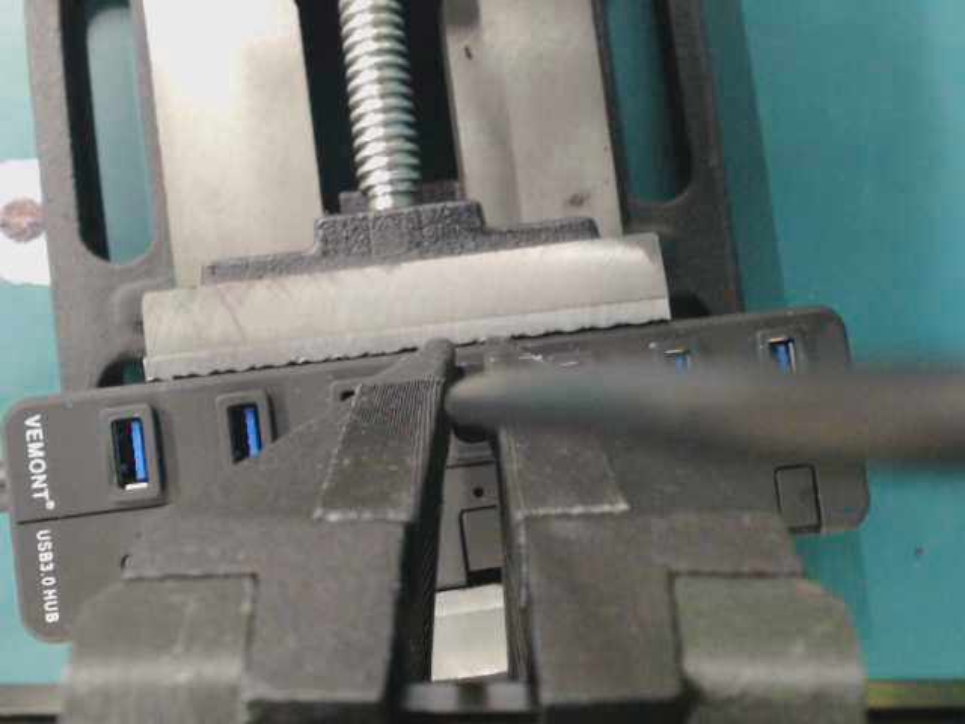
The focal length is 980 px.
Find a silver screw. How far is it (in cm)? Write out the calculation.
Pixel: (373, 30)
Endpoints: (350, 106), (412, 99)
Apparent span = √((412 − 350)² + (106 − 99)²) = 62 px
Physical span ≈ 1.2 cm
Distance = focal length × physical span ÷ apparent span = 980 × 1.2 ÷ 62 = 19.0 cm
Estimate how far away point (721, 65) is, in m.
0.241
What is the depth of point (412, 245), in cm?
17.9
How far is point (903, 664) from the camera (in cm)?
24.7
